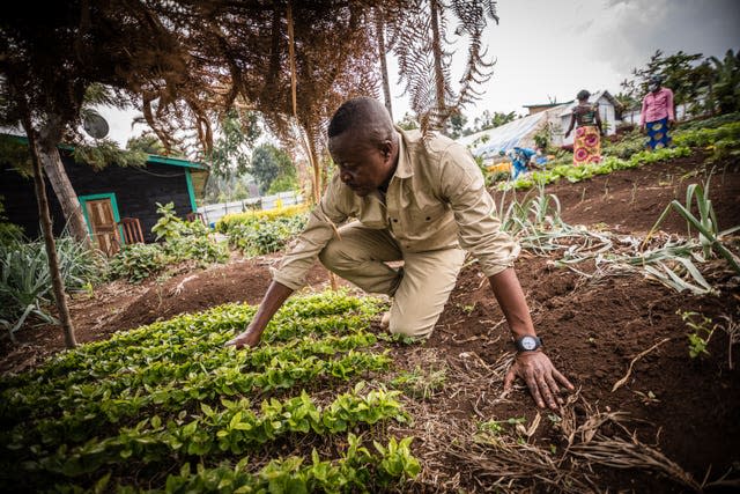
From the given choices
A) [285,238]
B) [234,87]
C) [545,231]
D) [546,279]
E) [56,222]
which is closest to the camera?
[234,87]

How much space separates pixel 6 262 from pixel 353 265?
195 inches

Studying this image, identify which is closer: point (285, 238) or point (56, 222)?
point (285, 238)

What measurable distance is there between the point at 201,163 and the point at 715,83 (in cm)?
1226

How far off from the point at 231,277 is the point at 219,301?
0.67m

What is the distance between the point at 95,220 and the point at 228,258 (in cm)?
823

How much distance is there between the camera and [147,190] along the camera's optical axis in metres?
12.1

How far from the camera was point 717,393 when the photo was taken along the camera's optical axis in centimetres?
123

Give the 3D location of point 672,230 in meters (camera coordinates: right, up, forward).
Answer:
(3.07, 0.16, 3.28)

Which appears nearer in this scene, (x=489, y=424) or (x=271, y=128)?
(x=489, y=424)

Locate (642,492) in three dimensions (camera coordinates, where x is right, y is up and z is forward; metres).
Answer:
(0.93, -0.84, 1.11)

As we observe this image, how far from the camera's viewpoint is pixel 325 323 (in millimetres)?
2580

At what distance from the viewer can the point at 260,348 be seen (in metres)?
2.17

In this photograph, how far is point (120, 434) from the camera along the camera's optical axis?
1287 millimetres

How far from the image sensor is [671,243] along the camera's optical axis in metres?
2.18

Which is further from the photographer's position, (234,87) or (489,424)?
(234,87)

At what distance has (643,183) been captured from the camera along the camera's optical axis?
5.65 m

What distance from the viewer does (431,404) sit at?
67.1 inches

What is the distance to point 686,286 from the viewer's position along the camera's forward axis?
1.66 meters

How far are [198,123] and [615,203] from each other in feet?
16.8

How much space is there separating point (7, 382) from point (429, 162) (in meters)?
3.06

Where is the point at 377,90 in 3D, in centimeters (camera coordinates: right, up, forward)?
(5, 96, 198)

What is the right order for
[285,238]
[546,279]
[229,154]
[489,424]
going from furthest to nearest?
1. [229,154]
2. [285,238]
3. [546,279]
4. [489,424]
